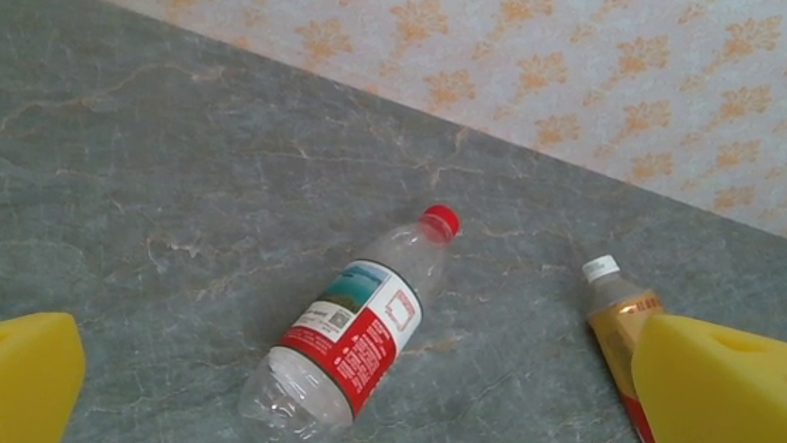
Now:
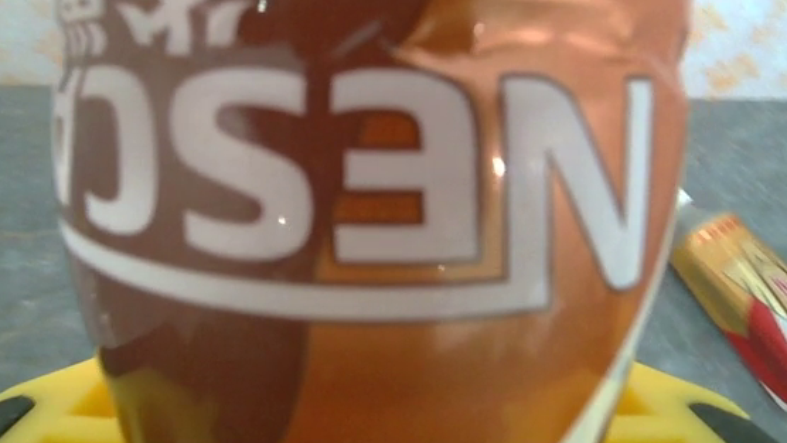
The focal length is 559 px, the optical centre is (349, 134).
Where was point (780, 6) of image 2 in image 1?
[713, 121]
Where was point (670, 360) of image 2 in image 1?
[579, 417]
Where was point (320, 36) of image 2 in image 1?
out of view
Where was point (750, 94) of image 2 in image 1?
[657, 188]
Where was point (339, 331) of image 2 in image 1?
out of view
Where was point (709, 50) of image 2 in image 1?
[646, 141]
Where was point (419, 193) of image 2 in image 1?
out of view
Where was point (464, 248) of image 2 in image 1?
out of view
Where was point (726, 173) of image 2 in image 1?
[633, 253]
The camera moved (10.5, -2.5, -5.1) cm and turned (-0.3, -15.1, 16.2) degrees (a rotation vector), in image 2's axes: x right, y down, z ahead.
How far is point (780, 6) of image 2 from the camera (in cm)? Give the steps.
Match in image 1: (713, 121)
Lens distortion: small
With the camera's turn undone = (713, 121) rotated by (0.3, 15.1, -16.2) degrees = (946, -36)
Shift in x = 946 − 780 = 166 px
Pixels from centre = 946 − 349 = 597 px
Depth = (focal length × move right − pixels from centre × move ahead) / shift = (559 × 10.5 − 597 × (-5.1)) / 166 = (5869.5 − (-3044.7)) / 166 = 8914.2 / 166 = 53.7 cm
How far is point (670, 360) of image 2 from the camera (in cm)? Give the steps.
Match in image 1: (579, 417)
Lens distortion: small
With the camera's turn undone = (579, 417) rotated by (0.3, 15.1, -16.2) degrees = (864, 353)
Shift in x = 864 − 670 = 194 px
Pixels from centre = 864 − 349 = 515 px
Depth = (focal length × move right − pixels from centre × move ahead) / shift = (559 × 10.5 − 515 × (-5.1)) / 194 = (5869.5 − (-2626.5)) / 194 = 8496 / 194 = 43.8 cm
